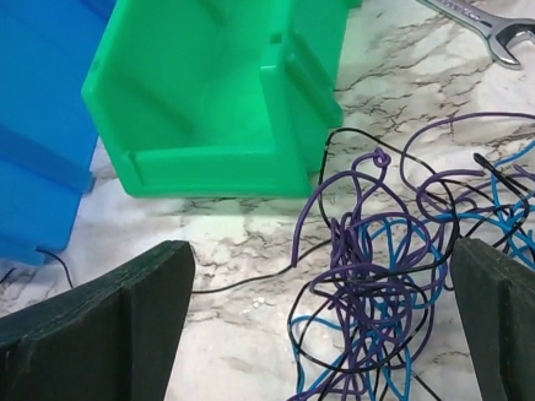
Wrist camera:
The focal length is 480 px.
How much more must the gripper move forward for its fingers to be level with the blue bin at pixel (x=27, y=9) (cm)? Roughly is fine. 21 centimetres
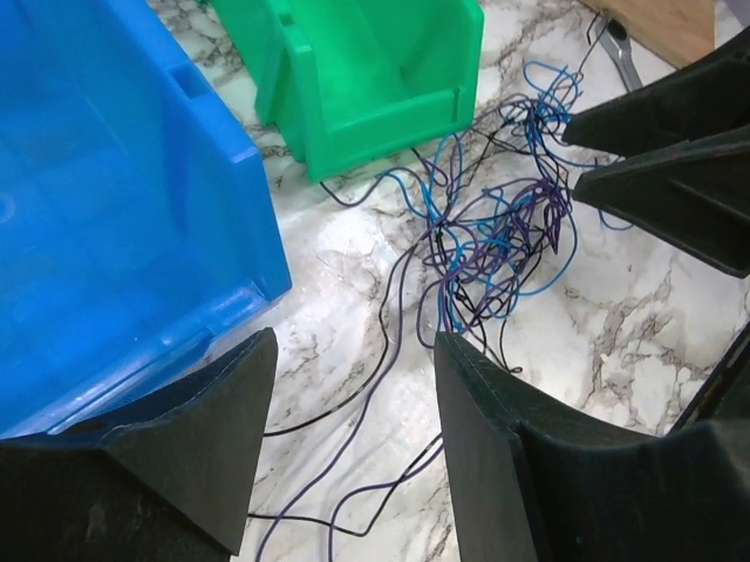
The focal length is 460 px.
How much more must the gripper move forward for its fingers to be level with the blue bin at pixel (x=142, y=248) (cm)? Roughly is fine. 8 centimetres
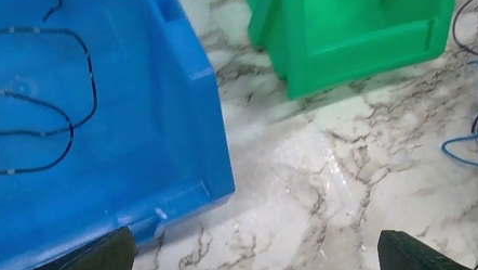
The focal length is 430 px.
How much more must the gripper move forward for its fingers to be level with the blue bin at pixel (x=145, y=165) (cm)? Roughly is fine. 9 centimetres
